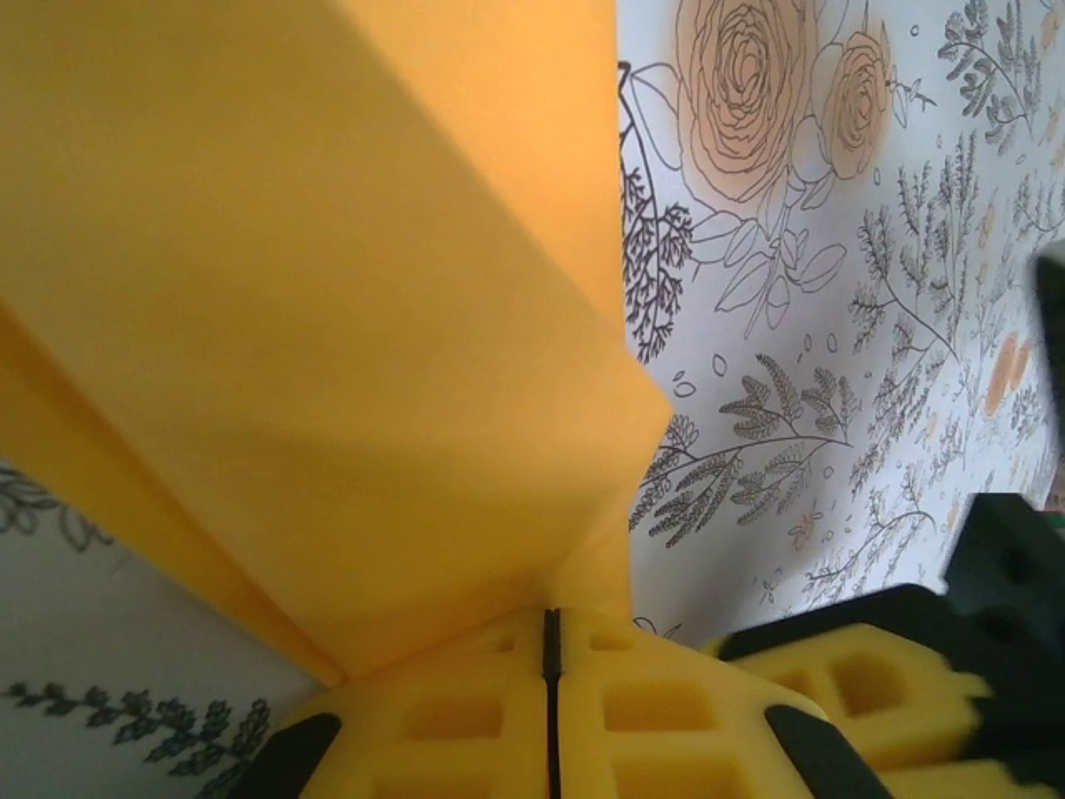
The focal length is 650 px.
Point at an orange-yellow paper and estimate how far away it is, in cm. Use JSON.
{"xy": [350, 362], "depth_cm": 6.2}
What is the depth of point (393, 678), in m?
0.070
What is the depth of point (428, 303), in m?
0.066
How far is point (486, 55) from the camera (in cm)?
6.4
